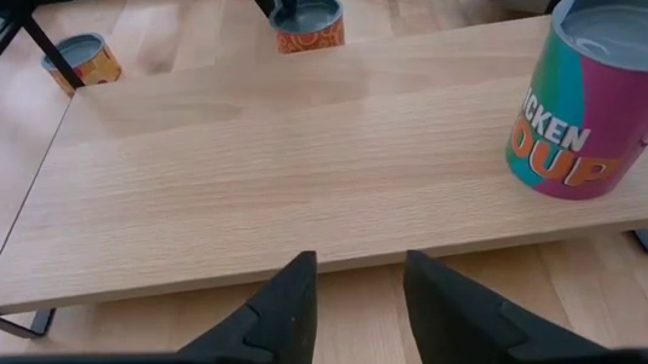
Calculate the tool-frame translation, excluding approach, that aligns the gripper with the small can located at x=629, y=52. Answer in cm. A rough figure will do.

right: 12, then up: 6

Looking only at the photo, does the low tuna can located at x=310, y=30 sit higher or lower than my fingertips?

higher

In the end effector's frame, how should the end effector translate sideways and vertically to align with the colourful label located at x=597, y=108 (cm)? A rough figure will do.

right: 11, then up: 4

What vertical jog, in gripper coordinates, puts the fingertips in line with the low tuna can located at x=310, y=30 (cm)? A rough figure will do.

up: 8

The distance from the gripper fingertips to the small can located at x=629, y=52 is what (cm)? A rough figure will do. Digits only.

16

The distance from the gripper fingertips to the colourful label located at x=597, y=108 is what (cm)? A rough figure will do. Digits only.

14

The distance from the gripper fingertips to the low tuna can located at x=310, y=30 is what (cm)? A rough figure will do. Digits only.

28

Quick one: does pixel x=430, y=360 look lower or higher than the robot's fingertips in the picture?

lower

